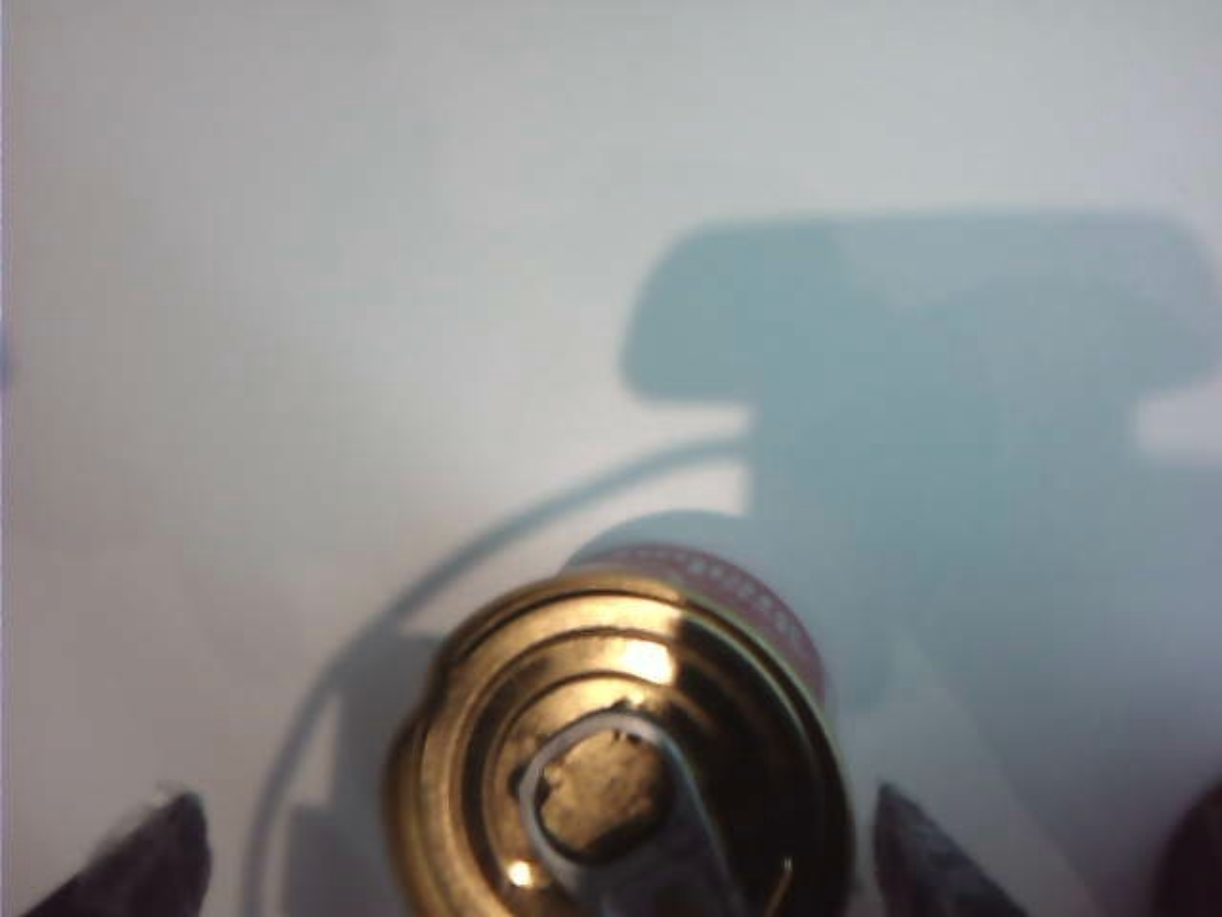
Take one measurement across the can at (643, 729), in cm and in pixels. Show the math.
Physical span ≈ 4.9 cm
Opposite edges: (401, 729), (829, 729)
Apparent span = 829 − 401 = 428 px
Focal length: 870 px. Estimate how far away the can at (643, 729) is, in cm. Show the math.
Depth = focal length × physical span / apparent span = 870 × 4.9 / 428 = 10.0 cm
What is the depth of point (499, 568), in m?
0.138
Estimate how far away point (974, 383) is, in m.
0.123
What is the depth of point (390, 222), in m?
0.141
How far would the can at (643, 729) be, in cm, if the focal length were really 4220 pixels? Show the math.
Depth = focal length × physical span / apparent span = 4220 × 4.9 / 428 = 48.3 cm
